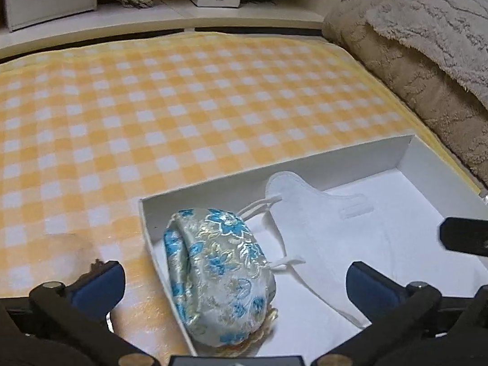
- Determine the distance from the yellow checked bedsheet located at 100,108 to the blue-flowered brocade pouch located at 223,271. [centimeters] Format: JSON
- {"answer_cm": 26.8}
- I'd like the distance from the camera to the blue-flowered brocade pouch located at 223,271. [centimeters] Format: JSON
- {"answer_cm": 19.8}
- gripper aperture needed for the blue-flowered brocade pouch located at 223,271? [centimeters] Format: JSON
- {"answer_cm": 6.2}
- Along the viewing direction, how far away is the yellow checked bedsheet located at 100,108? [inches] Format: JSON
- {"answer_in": 14.5}
